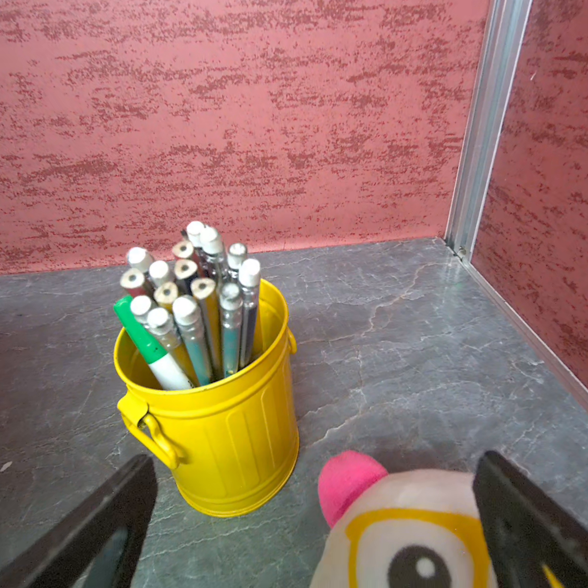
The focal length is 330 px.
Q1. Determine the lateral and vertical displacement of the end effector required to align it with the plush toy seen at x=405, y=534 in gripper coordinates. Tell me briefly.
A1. Go 39 millimeters right and 54 millimeters down.

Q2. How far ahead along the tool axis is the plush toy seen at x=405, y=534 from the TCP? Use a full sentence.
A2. In the gripper's forward direction, the gap from the tips to the plush toy seen at x=405, y=534 measures 13 millimeters.

